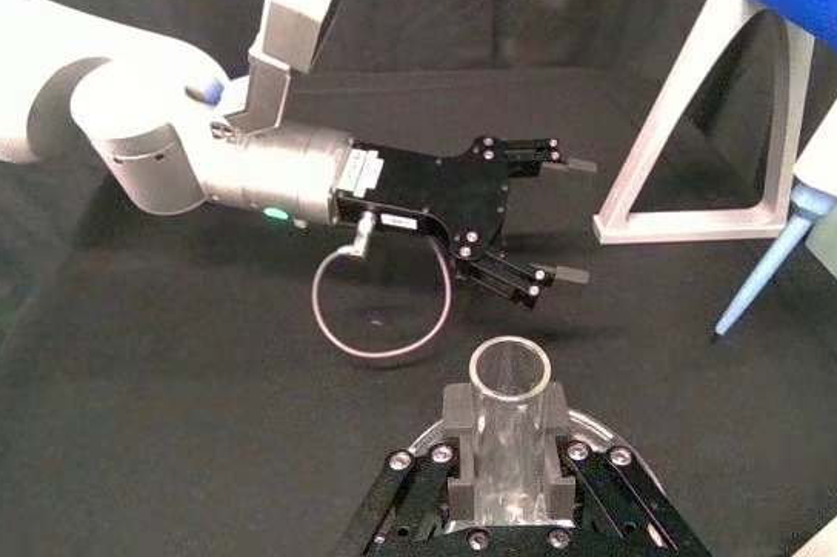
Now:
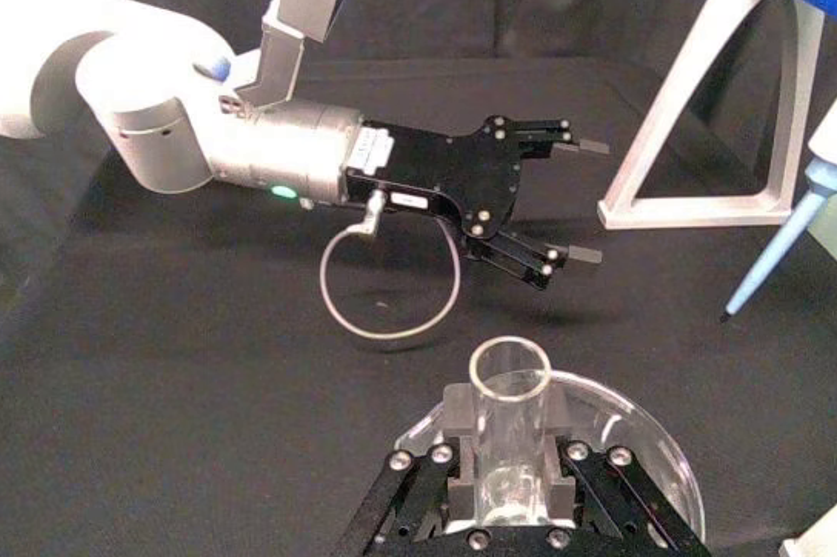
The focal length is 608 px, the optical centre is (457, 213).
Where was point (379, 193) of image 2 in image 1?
[369, 214]
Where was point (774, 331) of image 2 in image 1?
[767, 347]
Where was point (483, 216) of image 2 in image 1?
[471, 237]
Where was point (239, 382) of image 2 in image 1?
[234, 401]
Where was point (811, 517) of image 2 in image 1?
[802, 538]
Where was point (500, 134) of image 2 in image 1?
[489, 154]
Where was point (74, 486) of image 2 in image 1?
[71, 507]
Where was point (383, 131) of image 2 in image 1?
[373, 153]
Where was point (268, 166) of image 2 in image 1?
[259, 189]
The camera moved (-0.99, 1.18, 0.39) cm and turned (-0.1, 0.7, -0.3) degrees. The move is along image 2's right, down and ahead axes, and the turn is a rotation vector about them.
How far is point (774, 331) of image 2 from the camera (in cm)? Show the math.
Same point in image 1: (767, 347)
Lens distortion: small
With the camera's turn undone = (767, 347) rotated by (0.1, -0.7, 0.3) degrees = (757, 347)
Disparity in x = 757 - 774 = -17 px
Pixels from centre = 757 - 457 = 300 px
Depth = (focal length * move right - pixels from centre * move ahead) / disparity = (608 * (-0.99) - 300 * 0.39) / (-17) = (-601.92 - 117) / (-17) = -718.92 / (-17) = 42.3 cm
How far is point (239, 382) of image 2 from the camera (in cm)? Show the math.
Same point in image 1: (234, 401)
Lens distortion: small
With the camera's turn undone = (234, 401) rotated by (0.1, -0.7, 0.3) degrees = (225, 400)
Disparity in y = 400 - 382 = 18 px
Pixels from centre = 400 - 213 = 187 px
Depth = (focal length * move down - pixels from centre * move ahead) / disparity = (608 * 1.18 - 187 * 0.39) / 18 = (717.44 - 72.93) / 18 = 644.51 / 18 = 35.8 cm
